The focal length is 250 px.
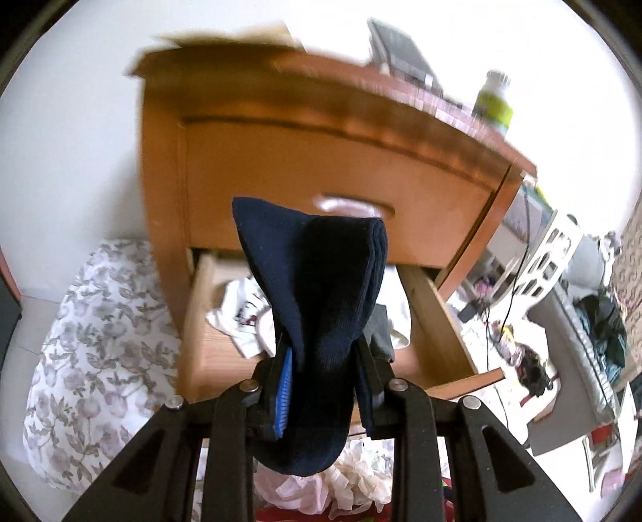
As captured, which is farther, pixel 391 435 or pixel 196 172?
pixel 196 172

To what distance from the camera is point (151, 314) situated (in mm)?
498

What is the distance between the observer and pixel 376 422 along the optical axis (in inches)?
2.43

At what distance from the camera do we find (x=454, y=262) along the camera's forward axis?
1.177 feet

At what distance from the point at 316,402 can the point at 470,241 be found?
1.135ft

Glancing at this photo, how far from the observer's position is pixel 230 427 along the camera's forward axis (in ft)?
0.177

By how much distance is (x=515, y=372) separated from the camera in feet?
1.961

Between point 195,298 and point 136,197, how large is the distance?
0.590 metres

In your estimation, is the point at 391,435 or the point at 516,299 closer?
the point at 391,435

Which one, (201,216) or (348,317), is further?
(201,216)

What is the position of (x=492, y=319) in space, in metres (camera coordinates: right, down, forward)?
(0.646, 0.167, 0.750)

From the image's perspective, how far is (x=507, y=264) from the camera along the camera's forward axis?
2.293ft

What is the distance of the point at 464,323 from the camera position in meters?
0.718

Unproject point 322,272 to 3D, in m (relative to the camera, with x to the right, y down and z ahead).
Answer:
(0.000, -0.001, 0.111)

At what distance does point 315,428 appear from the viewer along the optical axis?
8.8cm

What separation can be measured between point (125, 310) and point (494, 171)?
0.804 meters

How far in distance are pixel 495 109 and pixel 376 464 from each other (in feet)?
1.867
